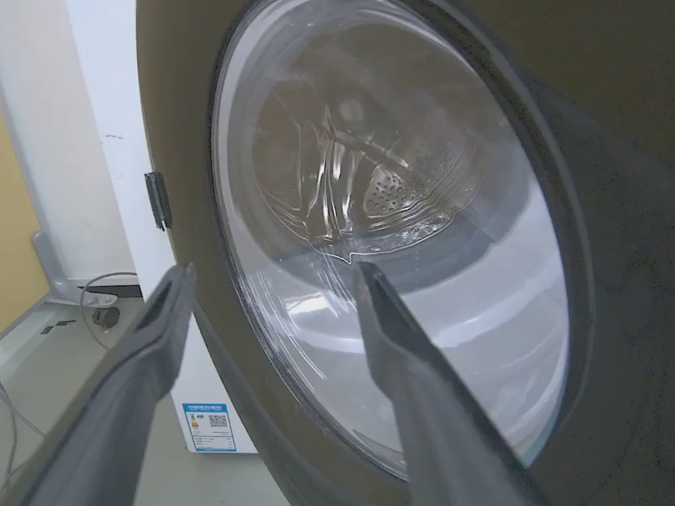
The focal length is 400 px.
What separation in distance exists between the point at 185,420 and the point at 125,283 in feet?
2.02

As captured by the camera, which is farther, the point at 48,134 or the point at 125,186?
the point at 48,134

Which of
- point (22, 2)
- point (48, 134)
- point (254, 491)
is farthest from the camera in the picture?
point (48, 134)

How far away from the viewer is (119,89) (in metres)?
0.37

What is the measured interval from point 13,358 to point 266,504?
76.5 centimetres

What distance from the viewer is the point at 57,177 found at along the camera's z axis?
91.8 centimetres

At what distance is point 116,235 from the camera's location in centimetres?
100.2

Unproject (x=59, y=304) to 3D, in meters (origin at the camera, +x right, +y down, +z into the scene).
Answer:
(-0.791, 0.148, 1.035)

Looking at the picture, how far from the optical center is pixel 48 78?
816 millimetres

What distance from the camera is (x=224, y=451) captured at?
24.32 inches

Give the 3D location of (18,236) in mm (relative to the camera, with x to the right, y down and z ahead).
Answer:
(-783, -40, 873)

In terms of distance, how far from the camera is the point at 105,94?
37.1 cm

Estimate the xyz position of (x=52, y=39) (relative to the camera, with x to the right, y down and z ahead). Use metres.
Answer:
(-0.625, -0.474, 0.783)

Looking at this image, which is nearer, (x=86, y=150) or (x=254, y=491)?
(x=254, y=491)

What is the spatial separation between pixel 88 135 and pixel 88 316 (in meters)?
0.49

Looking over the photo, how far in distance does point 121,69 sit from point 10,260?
0.78m

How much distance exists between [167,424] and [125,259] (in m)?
0.53

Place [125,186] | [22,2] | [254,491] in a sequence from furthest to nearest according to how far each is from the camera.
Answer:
[22,2] → [254,491] → [125,186]

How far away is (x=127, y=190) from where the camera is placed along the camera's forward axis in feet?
1.36

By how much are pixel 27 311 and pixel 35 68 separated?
59.2cm

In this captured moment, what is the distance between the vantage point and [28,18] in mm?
759

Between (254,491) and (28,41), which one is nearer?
(254,491)

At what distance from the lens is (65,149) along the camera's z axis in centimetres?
89.1
